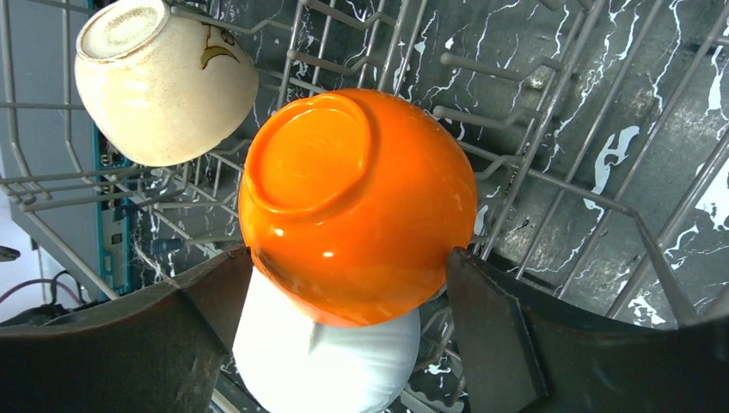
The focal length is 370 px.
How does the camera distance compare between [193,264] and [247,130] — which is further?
[193,264]

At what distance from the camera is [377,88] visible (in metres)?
0.28

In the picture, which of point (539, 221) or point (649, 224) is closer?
point (649, 224)

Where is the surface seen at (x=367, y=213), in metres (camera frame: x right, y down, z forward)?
(0.001, 0.001, 0.134)

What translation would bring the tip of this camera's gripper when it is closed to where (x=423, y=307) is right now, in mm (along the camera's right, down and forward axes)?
(55, 62, 156)

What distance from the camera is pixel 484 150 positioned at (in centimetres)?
25.3

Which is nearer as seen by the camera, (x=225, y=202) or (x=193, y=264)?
(x=225, y=202)

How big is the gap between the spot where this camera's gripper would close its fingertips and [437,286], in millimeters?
40

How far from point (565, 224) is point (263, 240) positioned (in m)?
0.19

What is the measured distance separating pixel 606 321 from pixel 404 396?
30.5 cm

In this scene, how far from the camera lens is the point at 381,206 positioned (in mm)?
135

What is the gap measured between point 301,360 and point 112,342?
12.3 centimetres

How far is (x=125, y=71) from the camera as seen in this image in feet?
0.69

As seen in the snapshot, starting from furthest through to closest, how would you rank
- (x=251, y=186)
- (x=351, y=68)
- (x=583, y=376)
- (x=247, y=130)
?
(x=247, y=130), (x=351, y=68), (x=251, y=186), (x=583, y=376)

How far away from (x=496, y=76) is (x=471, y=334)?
7.20 inches

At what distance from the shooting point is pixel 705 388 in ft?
0.14

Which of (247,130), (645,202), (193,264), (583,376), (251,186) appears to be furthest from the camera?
(193,264)

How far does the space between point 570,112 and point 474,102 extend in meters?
0.06

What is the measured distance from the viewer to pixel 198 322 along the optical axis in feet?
0.33

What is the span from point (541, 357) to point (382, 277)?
75 millimetres

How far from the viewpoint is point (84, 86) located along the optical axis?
0.22 metres

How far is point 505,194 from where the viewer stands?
0.25 m

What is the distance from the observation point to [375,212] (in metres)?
0.14

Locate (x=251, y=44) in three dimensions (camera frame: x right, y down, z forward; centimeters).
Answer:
(-10.3, -15.1, 33.7)

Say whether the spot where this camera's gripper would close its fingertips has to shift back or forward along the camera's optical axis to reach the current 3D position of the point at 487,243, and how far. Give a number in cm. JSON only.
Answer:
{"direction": "forward", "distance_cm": 11.4}

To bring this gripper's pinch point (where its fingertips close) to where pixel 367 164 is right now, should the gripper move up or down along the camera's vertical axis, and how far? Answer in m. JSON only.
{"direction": "up", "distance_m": 0.034}

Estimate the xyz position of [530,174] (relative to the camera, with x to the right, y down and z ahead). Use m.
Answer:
(0.106, -0.023, 0.238)
